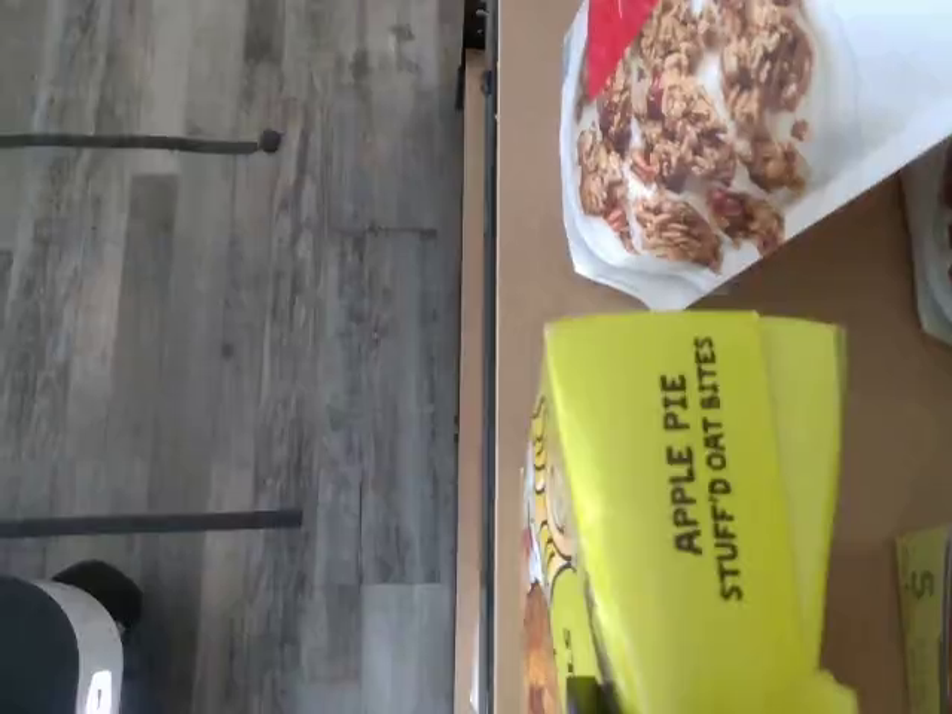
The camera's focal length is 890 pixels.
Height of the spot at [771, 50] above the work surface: 4.8 inches.
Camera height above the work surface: 11.4 inches.
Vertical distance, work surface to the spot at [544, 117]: 0.0 inches.
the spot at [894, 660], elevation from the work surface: 0.0 inches.
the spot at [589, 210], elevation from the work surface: 1.2 inches.
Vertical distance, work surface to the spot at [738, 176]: 3.6 inches.
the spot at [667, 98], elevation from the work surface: 3.4 inches.
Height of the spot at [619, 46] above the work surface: 2.7 inches.
